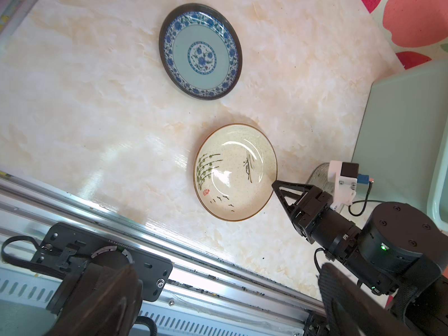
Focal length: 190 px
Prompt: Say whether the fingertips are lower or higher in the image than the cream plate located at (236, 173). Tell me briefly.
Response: The fingertips are lower in the image.

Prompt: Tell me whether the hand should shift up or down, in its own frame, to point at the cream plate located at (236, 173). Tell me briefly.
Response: It's down in the gripper's frame.

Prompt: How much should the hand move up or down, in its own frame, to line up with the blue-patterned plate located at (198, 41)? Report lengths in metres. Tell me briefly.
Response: The gripper should go 0.122 m up.

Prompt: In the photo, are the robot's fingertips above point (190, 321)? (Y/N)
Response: Y.

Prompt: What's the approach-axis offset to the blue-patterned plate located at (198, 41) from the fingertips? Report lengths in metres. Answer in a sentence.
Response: Along where the gripper points, the separation between its tips and the blue-patterned plate located at (198, 41) is 0.341 m.

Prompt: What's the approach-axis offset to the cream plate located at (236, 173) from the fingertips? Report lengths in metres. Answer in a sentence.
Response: Along where the gripper points, the separation between its tips and the cream plate located at (236, 173) is 0.284 m.

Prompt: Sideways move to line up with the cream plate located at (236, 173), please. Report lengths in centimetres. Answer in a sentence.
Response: With respect to the gripper tips, the lateral displacement of the cream plate located at (236, 173) is 1.9 cm right.

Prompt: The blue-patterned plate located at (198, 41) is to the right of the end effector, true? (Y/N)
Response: N

